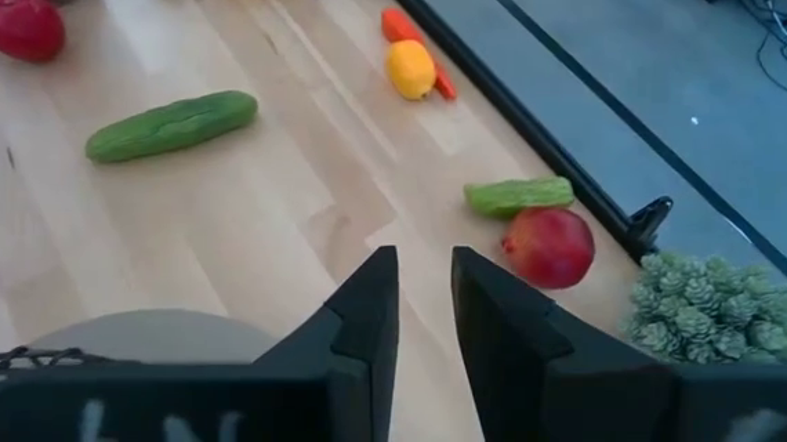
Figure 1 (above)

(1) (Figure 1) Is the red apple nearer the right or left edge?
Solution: right
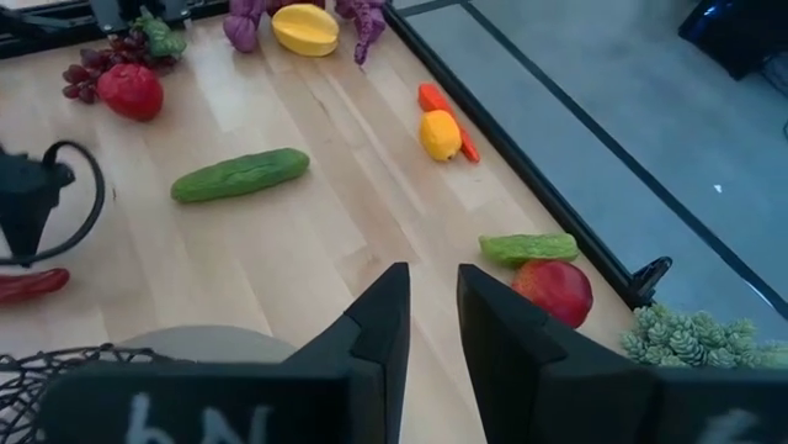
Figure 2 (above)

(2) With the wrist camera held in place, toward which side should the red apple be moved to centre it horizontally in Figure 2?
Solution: left
